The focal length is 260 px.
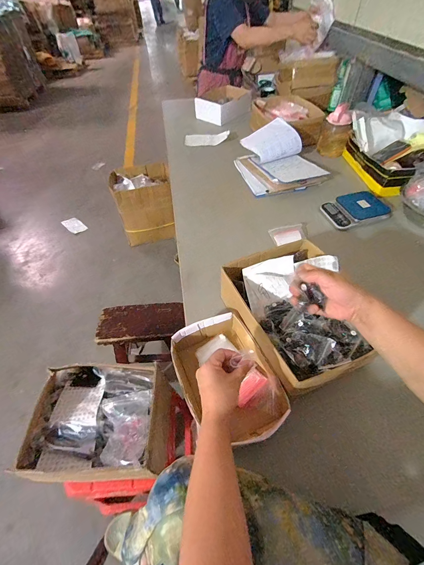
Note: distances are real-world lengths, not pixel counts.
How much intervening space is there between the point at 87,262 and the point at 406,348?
2.221 metres

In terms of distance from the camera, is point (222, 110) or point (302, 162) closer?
point (302, 162)

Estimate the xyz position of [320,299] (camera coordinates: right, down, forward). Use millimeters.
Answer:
(187, 29, 455)

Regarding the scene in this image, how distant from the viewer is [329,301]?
45.2 centimetres

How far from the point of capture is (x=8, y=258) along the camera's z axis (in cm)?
232.2

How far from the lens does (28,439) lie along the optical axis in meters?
0.633

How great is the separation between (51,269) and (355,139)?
2201mm

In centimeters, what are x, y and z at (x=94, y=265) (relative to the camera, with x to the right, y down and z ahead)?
(-91.0, -12.9, 204.6)

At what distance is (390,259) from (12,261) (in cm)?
273.0

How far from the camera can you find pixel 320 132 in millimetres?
1286

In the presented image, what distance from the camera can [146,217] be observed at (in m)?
2.027

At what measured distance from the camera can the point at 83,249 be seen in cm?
235.1

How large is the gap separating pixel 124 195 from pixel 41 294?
0.975 m

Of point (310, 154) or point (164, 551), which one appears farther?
point (310, 154)

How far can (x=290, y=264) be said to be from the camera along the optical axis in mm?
644

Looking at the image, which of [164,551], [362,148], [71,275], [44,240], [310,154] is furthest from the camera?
[44,240]

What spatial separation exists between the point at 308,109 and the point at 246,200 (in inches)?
30.34

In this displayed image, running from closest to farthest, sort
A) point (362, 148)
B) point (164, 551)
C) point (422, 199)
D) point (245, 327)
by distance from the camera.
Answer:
point (164, 551)
point (245, 327)
point (422, 199)
point (362, 148)

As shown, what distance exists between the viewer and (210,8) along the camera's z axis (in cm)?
156.4

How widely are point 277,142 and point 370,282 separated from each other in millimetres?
710

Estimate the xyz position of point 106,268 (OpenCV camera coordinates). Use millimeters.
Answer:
(-797, -105, 2005)

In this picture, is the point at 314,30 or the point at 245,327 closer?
the point at 245,327

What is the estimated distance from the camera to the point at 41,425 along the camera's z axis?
2.196 ft
